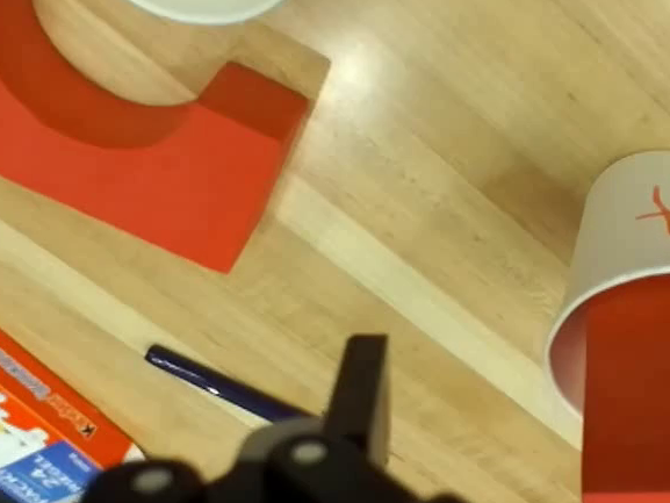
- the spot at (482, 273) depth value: 0.38 m
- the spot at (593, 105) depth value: 0.31 m
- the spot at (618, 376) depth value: 0.24 m
